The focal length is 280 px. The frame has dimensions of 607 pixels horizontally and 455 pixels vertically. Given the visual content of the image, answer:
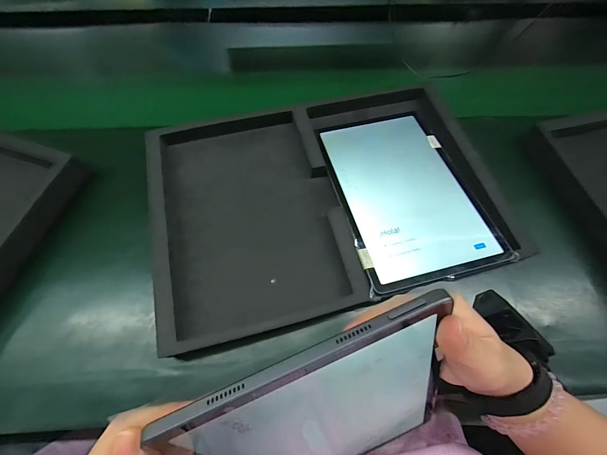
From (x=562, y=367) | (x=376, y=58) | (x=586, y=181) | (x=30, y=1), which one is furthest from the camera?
(x=30, y=1)

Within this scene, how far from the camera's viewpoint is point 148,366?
0.30m

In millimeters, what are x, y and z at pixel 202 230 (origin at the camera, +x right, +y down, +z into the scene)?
(-128, 4, 361)

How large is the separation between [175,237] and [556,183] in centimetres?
49.3

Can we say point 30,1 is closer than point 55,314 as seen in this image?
No

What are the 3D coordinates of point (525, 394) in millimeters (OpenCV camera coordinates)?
(161, 121, 206)

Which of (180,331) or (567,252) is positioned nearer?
(180,331)

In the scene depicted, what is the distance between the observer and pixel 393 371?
1.096 feet

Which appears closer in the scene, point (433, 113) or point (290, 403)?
point (290, 403)

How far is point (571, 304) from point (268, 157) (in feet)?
1.38

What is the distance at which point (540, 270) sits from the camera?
1.138 ft

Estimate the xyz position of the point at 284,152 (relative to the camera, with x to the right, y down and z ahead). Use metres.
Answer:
(-0.028, -0.109, 0.408)

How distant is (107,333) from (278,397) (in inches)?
8.07

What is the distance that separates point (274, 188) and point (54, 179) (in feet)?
0.90

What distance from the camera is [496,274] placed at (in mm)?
354

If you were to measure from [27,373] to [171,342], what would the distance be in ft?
0.56

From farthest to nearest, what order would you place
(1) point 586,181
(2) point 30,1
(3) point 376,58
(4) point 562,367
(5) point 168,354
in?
(2) point 30,1 > (3) point 376,58 > (1) point 586,181 > (4) point 562,367 > (5) point 168,354

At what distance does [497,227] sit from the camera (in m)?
0.34

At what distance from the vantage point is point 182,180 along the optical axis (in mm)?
372

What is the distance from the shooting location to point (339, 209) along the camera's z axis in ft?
1.14

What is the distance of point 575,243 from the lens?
0.35 meters

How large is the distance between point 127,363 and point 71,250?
166mm

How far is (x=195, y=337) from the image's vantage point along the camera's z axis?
0.29m
